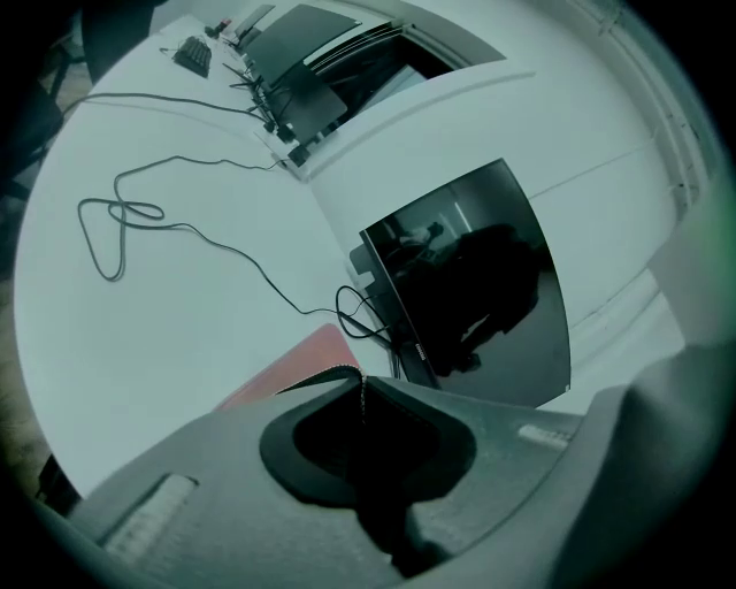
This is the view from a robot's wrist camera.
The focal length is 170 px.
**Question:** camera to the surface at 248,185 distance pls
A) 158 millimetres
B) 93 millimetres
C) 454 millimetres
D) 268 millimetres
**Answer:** D)

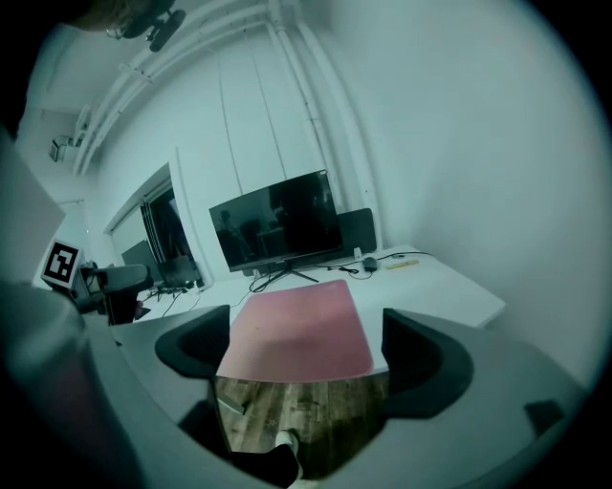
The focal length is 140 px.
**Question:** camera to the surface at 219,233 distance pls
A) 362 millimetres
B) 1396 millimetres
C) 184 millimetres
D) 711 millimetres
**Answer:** D)

